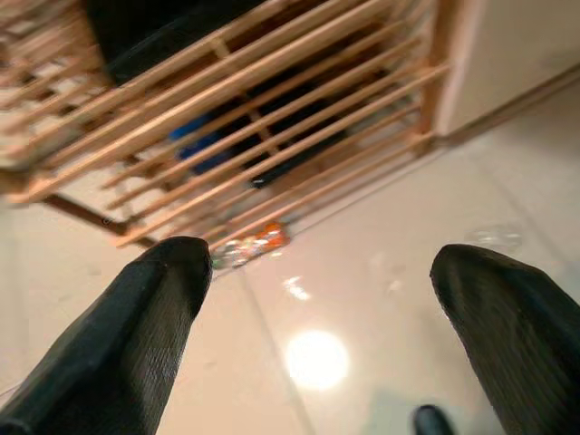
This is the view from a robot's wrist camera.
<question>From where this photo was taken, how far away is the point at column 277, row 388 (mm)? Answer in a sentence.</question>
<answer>The point at column 277, row 388 is at a depth of 722 mm.</answer>
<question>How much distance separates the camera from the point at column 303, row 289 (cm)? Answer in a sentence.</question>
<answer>The point at column 303, row 289 appears at a camera distance of 77.4 cm.</answer>
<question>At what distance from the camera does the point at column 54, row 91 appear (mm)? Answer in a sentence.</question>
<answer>The depth of the point at column 54, row 91 is 474 mm.</answer>
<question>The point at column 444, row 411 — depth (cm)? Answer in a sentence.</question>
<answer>The range from the camera to the point at column 444, row 411 is 64.3 cm.</answer>
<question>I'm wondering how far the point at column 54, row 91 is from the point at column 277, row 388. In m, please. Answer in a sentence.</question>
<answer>The real-world distance between the point at column 277, row 388 and the point at column 54, row 91 is approximately 0.622 m.</answer>
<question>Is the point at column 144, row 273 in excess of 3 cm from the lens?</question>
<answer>Yes.</answer>
